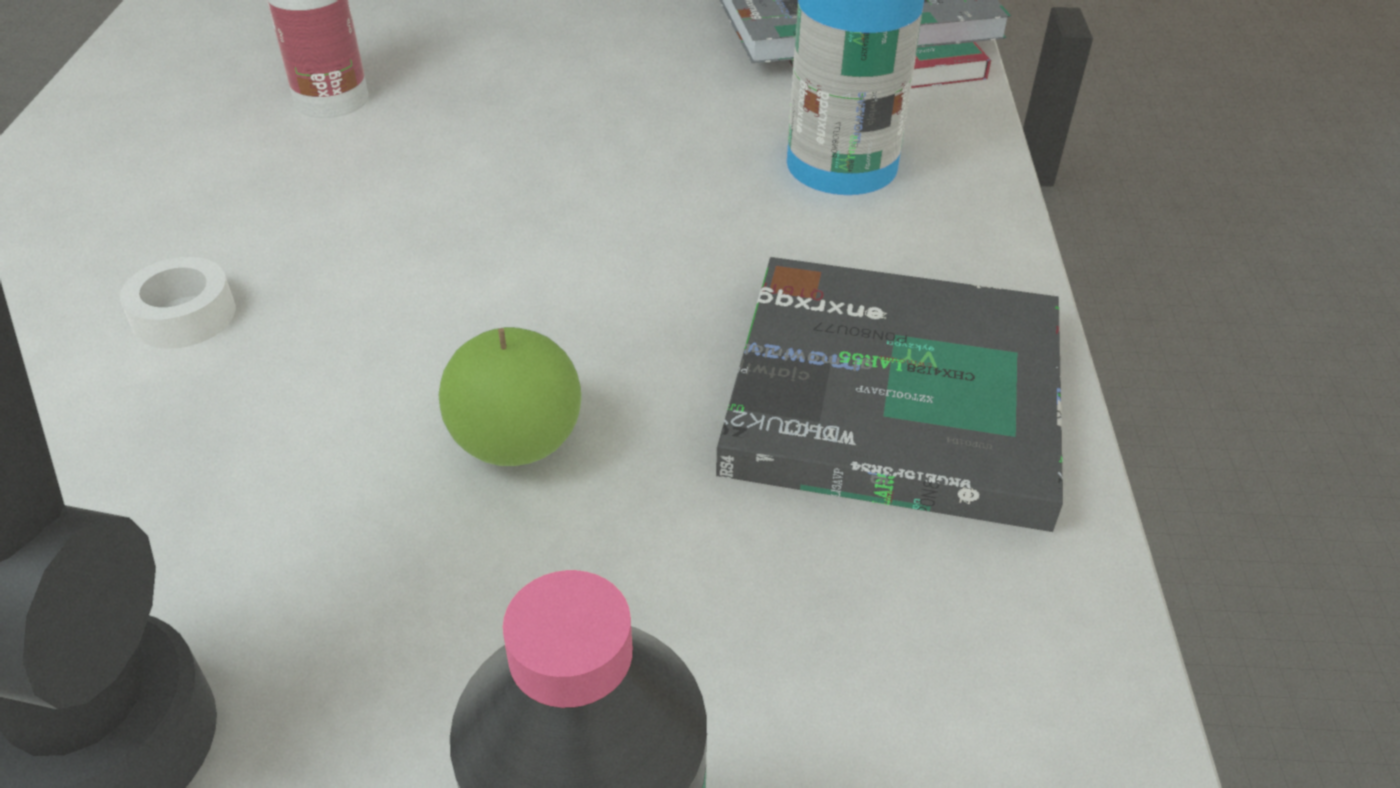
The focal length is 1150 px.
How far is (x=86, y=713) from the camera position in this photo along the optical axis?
36.7 cm

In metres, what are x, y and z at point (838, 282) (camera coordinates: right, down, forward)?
(0.070, -0.056, 0.579)

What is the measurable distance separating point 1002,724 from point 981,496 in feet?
0.325

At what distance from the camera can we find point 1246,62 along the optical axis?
7.828 ft

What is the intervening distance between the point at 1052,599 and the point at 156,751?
0.336 m

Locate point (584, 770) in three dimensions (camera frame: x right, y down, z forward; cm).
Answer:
(-2.8, 9.0, 27.5)

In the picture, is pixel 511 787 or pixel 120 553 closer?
pixel 511 787

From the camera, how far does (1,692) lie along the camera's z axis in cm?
33.0

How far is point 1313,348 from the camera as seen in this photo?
5.703 feet

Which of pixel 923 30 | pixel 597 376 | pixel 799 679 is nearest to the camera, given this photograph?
pixel 799 679

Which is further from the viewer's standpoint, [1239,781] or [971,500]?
[1239,781]

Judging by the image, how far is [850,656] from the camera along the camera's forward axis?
445 mm

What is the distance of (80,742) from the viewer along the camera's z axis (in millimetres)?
373

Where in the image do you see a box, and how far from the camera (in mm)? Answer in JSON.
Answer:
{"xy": [900, 394], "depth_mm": 521}

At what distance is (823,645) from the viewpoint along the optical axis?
17.64 inches

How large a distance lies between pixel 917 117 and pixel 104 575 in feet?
1.822

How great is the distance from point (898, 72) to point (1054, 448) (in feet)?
0.789

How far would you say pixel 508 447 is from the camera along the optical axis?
1.586ft
